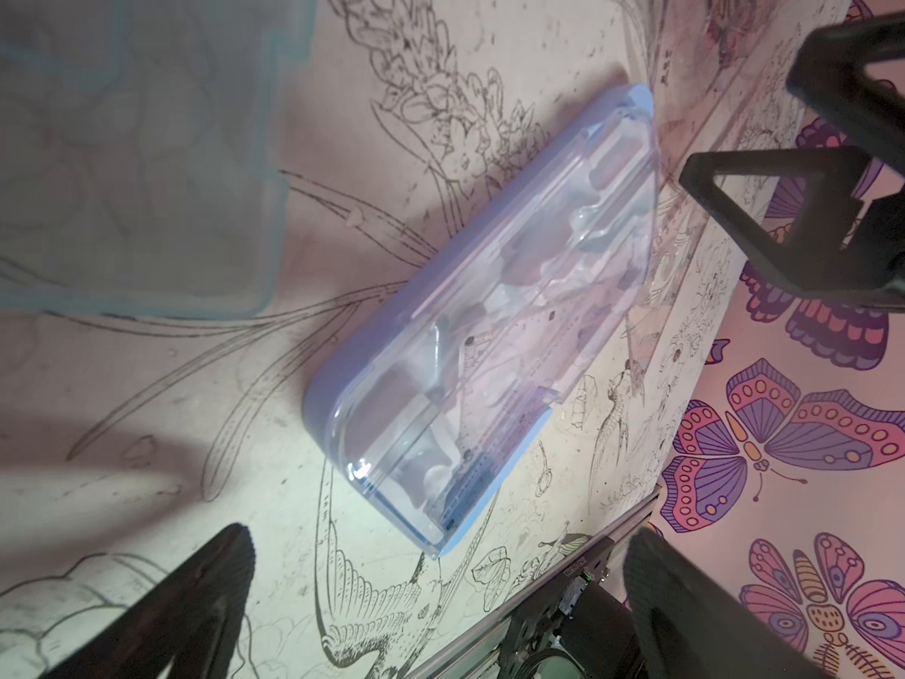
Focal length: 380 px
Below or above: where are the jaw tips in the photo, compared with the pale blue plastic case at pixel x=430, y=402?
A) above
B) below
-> B)
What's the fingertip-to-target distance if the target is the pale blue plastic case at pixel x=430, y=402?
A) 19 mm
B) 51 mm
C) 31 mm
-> B)
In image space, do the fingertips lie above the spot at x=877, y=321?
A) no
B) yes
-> A)
